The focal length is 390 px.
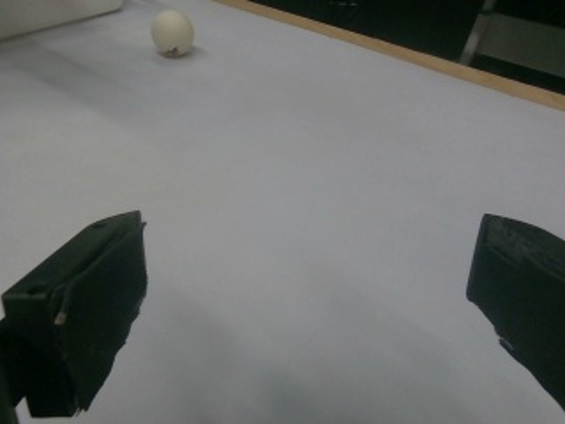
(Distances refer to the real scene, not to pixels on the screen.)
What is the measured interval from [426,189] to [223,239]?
136 millimetres

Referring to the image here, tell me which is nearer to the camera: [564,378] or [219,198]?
[564,378]

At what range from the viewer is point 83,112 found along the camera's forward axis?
28.4 centimetres

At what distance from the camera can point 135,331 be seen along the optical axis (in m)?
0.162

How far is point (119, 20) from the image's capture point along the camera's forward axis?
1.402 feet

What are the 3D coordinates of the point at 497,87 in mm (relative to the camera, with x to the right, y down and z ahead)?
(234, -136, 426)

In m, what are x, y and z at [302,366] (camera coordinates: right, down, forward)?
(0.008, 0.064, 0.158)

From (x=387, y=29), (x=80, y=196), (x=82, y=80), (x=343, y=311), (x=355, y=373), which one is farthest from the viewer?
(x=387, y=29)

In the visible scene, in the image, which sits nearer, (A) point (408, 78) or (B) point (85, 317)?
(B) point (85, 317)

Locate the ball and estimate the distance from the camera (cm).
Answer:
(170, 32), 34.3 cm

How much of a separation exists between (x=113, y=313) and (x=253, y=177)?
17.7cm

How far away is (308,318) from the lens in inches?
6.88

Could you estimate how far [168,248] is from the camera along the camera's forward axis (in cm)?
19.7

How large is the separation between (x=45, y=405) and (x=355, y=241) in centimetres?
17.0

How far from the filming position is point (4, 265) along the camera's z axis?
7.07 inches

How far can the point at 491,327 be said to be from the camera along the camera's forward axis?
18.0cm

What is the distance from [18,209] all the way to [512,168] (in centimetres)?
32.0

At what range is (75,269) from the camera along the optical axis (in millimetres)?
63
